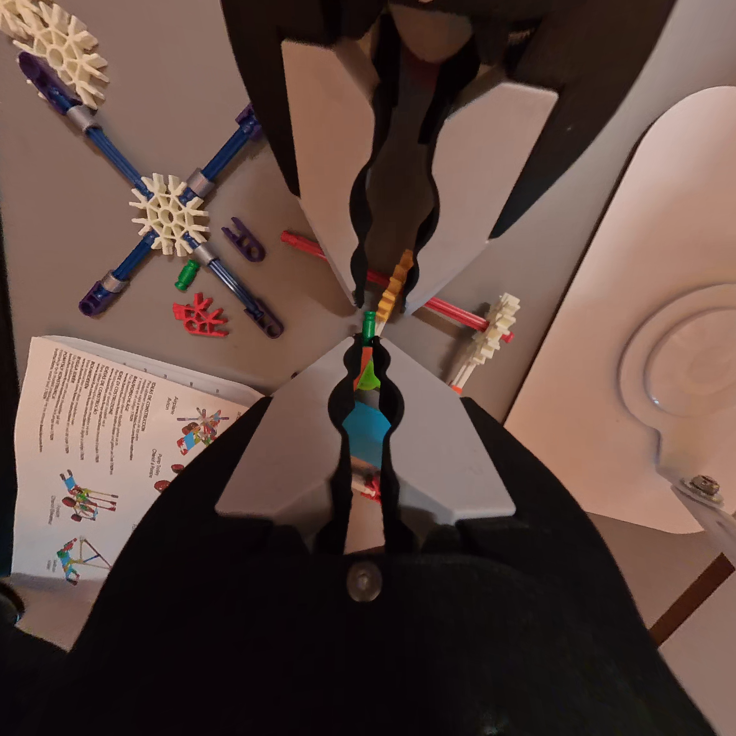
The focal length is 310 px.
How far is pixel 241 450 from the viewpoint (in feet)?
0.252

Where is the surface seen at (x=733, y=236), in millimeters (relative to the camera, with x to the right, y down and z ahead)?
(181, -65, 153)

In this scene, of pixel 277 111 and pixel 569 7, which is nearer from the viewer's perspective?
pixel 569 7

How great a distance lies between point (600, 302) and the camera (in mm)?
167

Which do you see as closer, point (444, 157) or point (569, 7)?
point (569, 7)

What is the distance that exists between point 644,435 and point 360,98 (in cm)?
23.4

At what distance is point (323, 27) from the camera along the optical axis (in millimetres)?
71

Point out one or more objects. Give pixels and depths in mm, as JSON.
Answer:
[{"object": "short green rod", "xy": [368, 324], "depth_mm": 149}, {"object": "blue panel", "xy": [364, 434], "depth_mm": 191}]

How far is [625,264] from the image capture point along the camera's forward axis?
0.524 feet

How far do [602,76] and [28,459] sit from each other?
1.033 ft

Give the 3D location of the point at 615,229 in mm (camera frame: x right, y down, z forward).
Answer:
(124, -70, 155)

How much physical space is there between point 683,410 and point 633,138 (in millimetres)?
147

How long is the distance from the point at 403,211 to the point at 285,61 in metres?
0.091

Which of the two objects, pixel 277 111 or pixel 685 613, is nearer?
pixel 277 111

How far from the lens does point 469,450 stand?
78 mm

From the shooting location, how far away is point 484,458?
7.6 cm

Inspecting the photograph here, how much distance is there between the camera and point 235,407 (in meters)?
0.185

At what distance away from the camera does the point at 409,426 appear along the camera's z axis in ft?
0.277
